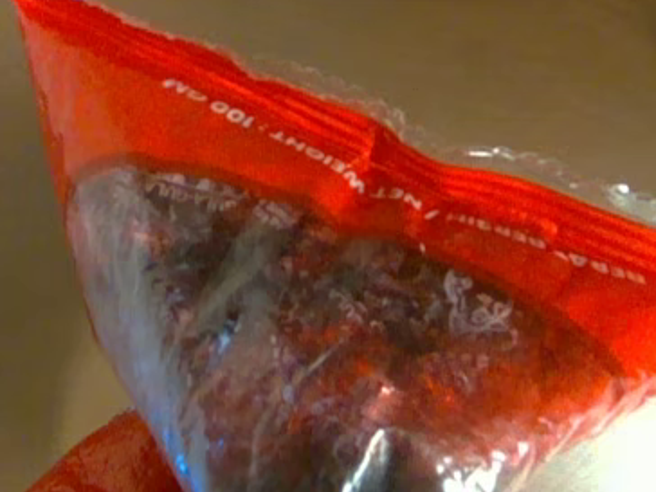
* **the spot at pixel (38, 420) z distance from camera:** 20.8cm
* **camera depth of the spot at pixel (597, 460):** 21.9cm
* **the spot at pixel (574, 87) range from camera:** 22.9cm
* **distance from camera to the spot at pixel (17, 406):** 20.8cm
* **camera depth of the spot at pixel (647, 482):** 22.0cm
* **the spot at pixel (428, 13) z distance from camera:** 22.8cm
